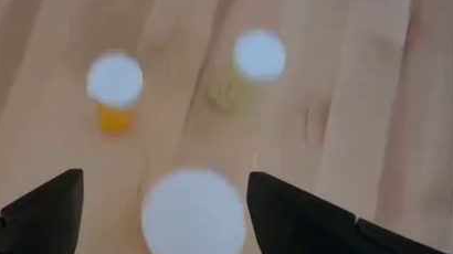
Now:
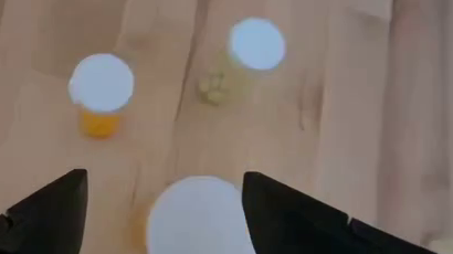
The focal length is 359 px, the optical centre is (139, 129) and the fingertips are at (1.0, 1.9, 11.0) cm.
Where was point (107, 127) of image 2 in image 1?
[120, 125]
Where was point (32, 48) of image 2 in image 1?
[59, 47]
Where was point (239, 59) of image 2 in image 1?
[243, 69]
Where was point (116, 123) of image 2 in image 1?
[129, 121]
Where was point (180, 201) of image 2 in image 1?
[173, 190]
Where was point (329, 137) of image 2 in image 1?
[333, 149]
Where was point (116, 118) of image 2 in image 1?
[129, 117]
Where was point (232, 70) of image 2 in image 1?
[239, 79]
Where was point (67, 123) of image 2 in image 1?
[85, 120]
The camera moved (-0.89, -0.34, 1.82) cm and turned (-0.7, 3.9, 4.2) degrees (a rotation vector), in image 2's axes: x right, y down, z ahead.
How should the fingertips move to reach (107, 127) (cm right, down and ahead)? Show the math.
Match in image 1: (120, 125)
Lens distortion: small
With the camera's turn undone = (120, 125) rotated by (0.7, -3.9, -4.2) degrees = (95, 123)
Shift in x = 95 - 107 = -12 px
Pixels from centre = 95 - 139 = -44 px
Depth = (focal length * move right - pixels from centre * move ahead) / shift = (359 * (-0.89) - (-44) * 1.82) / (-12) = (-319.51 - (-80.08)) / (-12) = -239.43 / (-12) = 20.0 cm
Right of the camera = (x - centre x) * depth / focal length = (107 - 139) * 20.0 / 359 = -1.8 cm
Down from the camera = (y - centre y) * depth / focal length = (127 - 129) * 20.0 / 359 = -0.1 cm
From the fingertips = (right, down, depth) - fingertips = (-1.8, -0.1, 20.0) - (1.0, 1.9, 11.0) = (-2.8, -2.0, 9.0) cm
Between the fingers? no
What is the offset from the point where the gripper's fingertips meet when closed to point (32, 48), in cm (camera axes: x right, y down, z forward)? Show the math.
Match in image 1: (59, 47)
Lens distortion: small
With the camera's turn undone = (59, 47) rotated by (0.7, -3.9, -4.2) degrees = (27, 48)
Shift in x = 27 - 32 = -5 px, too small to triangulate
Estimated depth ≈ 22.2 cm
Right of the camera = (x - centre x) * depth / focal length = (32 - 139) * 22.2 / 359 = -6.6 cm
Down from the camera = (y - centre y) * depth / focal length = (48 - 129) * 22.2 / 359 = -5.0 cm
From the fingertips = (right, down, depth) - fingertips = (-6.6, -5.0, 22.2) - (1.0, 1.9, 11.0) = (-7.6, -6.9, 11.2) cm
Between the fingers? no
